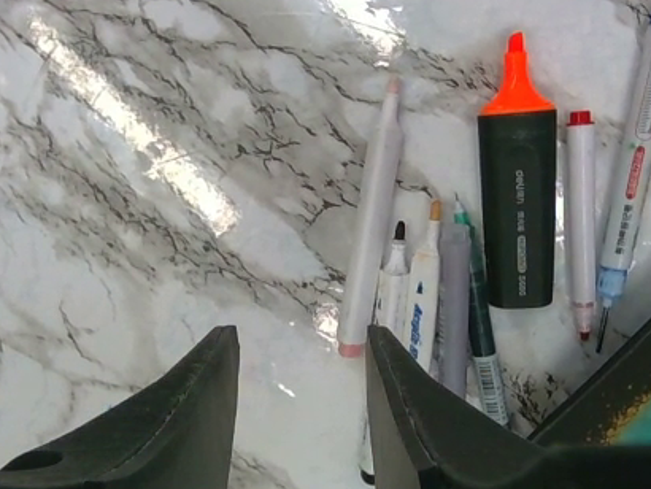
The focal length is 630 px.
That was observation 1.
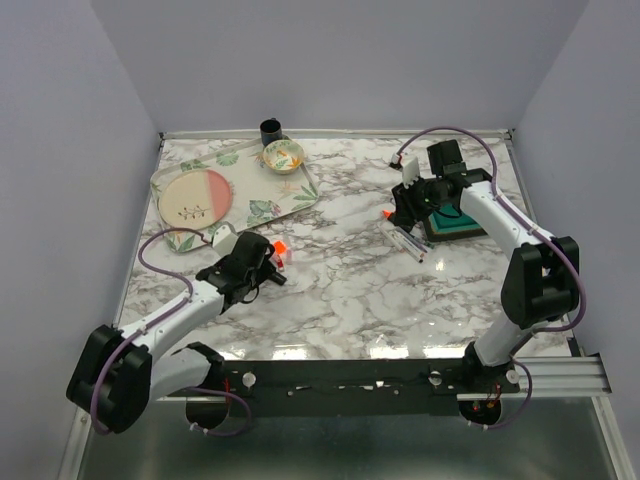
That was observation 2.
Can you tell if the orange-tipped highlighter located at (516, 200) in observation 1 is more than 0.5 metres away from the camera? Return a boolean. False
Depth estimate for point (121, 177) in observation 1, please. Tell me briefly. About 0.267 metres from the camera.
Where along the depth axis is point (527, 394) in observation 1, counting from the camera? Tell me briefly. The camera is 0.252 metres from point (527, 394) in observation 1.
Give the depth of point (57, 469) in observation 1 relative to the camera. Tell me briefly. 0.069 metres.
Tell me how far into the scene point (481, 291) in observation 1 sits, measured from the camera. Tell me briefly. 0.240 metres or so.
